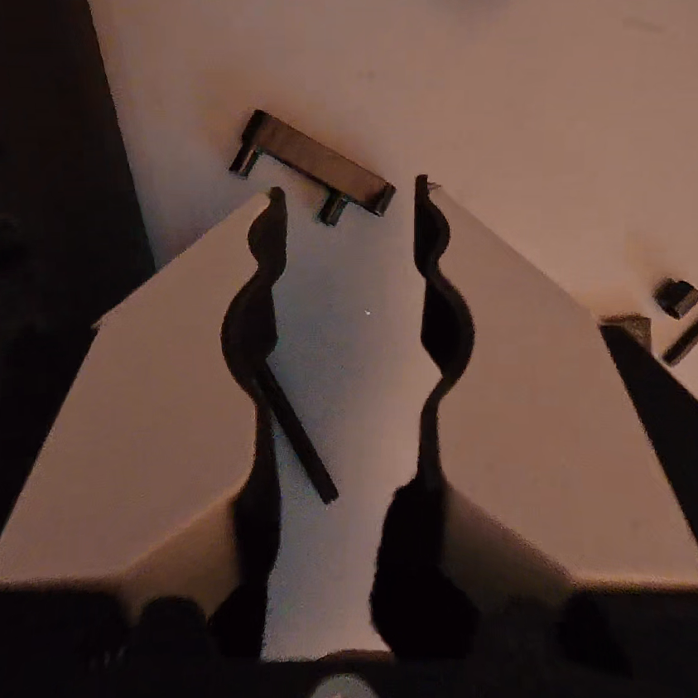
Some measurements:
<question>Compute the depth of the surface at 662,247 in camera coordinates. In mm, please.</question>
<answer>178 mm from the camera.</answer>
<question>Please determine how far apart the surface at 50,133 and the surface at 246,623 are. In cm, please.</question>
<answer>12.6 cm</answer>
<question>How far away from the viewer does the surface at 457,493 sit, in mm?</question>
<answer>Estimated at 74 mm.</answer>
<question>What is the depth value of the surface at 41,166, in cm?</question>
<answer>It's roughly 13.6 cm from the lens.</answer>
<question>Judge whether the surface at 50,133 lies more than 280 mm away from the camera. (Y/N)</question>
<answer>N</answer>
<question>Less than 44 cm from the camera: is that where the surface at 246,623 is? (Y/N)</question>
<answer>Y</answer>
